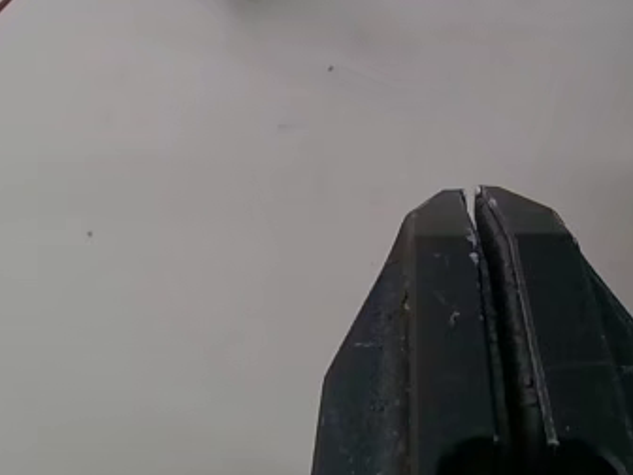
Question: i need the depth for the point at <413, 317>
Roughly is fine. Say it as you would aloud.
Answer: seven centimetres

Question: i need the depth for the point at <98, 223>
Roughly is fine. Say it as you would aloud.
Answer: nineteen centimetres

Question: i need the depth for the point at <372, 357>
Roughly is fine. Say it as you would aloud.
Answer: seven centimetres

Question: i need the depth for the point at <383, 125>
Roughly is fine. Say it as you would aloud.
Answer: nineteen centimetres

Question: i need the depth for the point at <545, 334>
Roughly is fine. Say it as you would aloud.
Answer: seven centimetres

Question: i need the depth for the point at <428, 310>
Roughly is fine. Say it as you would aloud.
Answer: seven centimetres

